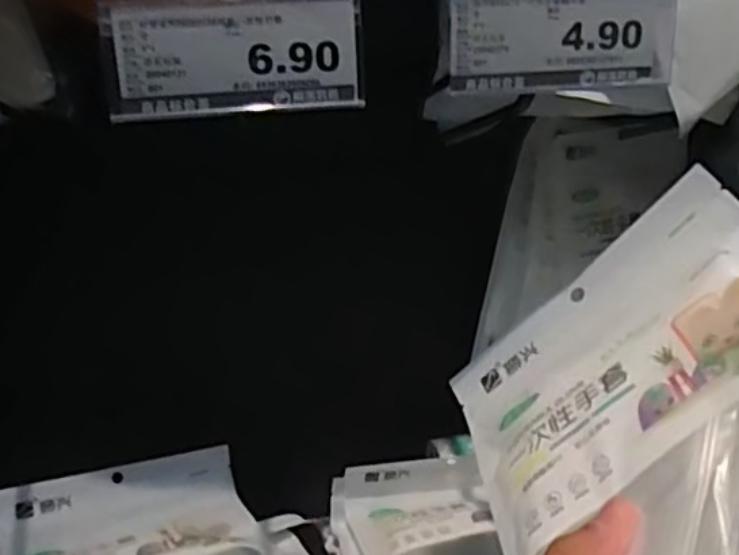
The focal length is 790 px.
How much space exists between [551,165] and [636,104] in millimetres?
122

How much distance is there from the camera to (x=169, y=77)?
30.8cm

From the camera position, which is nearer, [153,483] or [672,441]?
[672,441]

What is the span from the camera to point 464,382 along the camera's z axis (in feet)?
1.372

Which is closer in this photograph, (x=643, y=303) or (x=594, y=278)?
(x=643, y=303)

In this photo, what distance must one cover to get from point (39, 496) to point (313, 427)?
25.5 centimetres

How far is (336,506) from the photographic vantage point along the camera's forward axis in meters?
0.595

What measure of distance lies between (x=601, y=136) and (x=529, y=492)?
36.6 cm

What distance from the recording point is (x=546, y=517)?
318 mm

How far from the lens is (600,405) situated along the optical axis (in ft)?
1.090

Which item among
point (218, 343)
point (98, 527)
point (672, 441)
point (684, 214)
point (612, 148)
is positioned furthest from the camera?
point (218, 343)

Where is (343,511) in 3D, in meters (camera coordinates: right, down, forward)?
(-0.020, 0.175, 0.595)

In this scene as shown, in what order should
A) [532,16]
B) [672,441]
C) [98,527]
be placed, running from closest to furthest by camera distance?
[672,441], [532,16], [98,527]

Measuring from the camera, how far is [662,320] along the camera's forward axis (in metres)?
0.338

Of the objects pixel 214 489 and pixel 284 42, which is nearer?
pixel 284 42

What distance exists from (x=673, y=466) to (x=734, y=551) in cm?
4.3

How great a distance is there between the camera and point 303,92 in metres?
0.316

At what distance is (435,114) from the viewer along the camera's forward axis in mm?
584

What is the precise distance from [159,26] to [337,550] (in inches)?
15.97

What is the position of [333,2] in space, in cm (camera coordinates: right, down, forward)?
(-1.4, -10.8, 30.9)

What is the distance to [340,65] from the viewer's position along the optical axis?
31.6 centimetres

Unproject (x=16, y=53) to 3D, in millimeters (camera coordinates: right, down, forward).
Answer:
(-217, -138, 488)

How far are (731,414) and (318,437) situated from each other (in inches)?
19.40
